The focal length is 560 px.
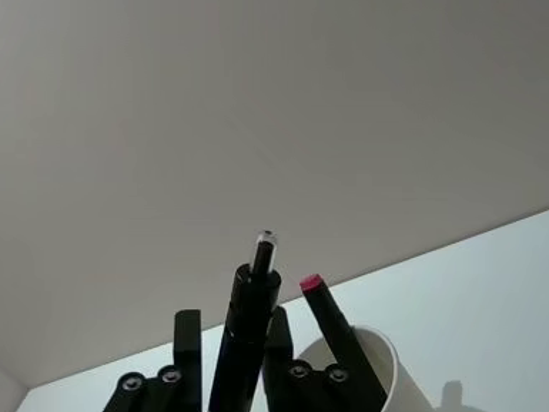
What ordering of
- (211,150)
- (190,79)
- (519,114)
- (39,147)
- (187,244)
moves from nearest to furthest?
1. (519,114)
2. (190,79)
3. (211,150)
4. (39,147)
5. (187,244)

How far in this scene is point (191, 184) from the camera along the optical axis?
58.5 centimetres

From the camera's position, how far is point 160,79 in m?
0.508

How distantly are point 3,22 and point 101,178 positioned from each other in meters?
0.192

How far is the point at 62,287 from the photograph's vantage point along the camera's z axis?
0.747 m

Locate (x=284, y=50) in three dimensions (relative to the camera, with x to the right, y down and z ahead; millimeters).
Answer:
(8, -131, 467)

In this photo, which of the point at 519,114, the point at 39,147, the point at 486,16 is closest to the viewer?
the point at 486,16

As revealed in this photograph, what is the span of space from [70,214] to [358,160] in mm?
347

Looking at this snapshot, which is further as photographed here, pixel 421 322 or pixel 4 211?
pixel 4 211

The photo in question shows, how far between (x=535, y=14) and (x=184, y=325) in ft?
1.209

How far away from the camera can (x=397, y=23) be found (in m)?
0.434

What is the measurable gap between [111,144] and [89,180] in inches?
2.52

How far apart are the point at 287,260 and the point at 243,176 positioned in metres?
0.118

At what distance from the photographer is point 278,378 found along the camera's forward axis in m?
0.154

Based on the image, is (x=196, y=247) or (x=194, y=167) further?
(x=196, y=247)

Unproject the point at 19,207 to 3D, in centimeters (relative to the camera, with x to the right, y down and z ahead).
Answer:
(-31.3, 0.3, 66.2)

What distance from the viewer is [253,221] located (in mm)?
600

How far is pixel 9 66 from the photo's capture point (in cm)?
53.0

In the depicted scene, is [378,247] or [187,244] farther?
[187,244]

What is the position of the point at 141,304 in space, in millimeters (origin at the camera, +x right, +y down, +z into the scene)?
(-174, 128, 733)

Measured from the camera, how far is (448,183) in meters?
0.520

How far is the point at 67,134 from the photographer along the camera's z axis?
0.574 meters

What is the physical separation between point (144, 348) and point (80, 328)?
0.099m
